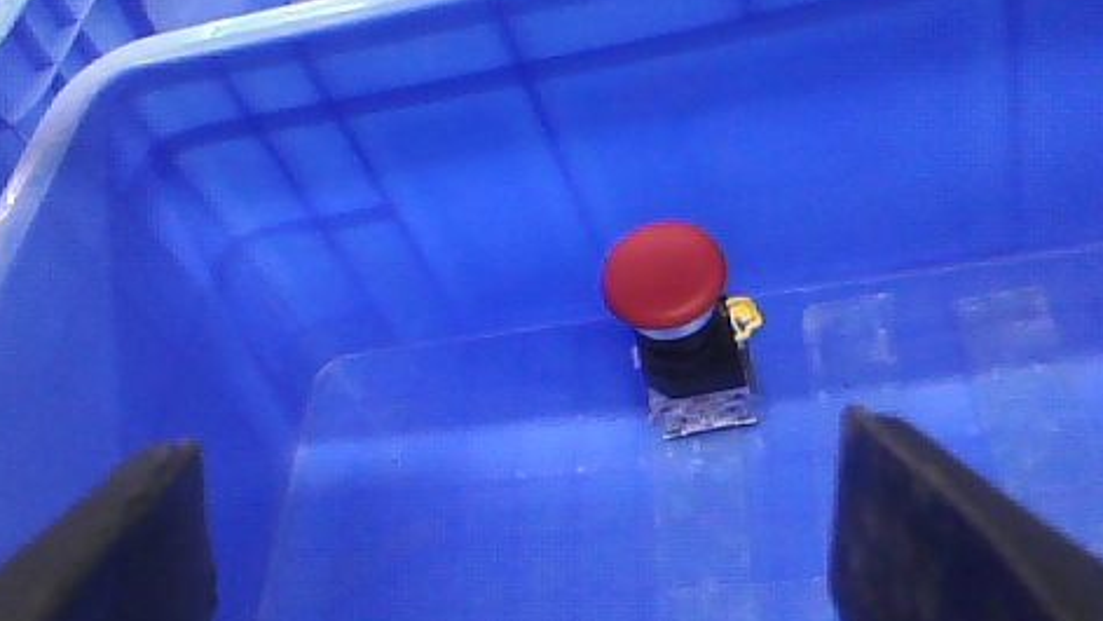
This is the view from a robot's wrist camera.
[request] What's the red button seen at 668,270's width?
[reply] It's about 3.7cm across.
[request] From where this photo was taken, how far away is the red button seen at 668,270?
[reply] 34.9cm, roughly.
